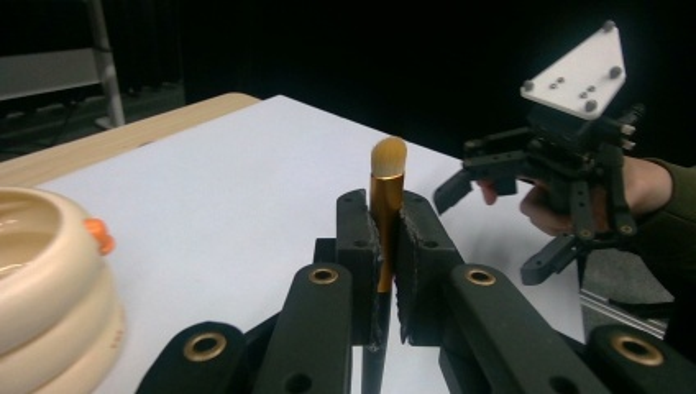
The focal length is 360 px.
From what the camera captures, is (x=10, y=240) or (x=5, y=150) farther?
(x=5, y=150)

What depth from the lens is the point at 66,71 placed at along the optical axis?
4.780 ft

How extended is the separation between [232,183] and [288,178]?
2.54 inches

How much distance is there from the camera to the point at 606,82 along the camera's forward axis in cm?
23.2

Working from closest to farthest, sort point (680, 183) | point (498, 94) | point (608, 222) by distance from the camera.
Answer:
point (608, 222) < point (680, 183) < point (498, 94)

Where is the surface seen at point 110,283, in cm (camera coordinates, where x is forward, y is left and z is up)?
(20.5, 13.8, -5.0)

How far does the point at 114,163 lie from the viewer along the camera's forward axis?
392mm

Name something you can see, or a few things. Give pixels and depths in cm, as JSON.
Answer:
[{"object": "makeup brush", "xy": [389, 176], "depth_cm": 9.1}, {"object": "cream ribbed holder", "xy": [41, 278], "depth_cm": 15.5}]

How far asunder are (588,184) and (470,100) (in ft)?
2.763

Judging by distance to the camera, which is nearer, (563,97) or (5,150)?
(563,97)

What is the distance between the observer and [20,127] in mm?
1624

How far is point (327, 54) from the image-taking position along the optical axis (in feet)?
4.123

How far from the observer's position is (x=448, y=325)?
74 mm

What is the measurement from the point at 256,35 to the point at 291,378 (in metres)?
1.536

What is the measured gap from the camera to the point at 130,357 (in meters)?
0.227

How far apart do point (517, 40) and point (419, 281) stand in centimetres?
103.7

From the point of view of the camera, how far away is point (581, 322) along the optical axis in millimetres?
321

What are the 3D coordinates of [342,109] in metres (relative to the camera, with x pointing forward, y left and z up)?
(1.298, 0.021, 0.320)
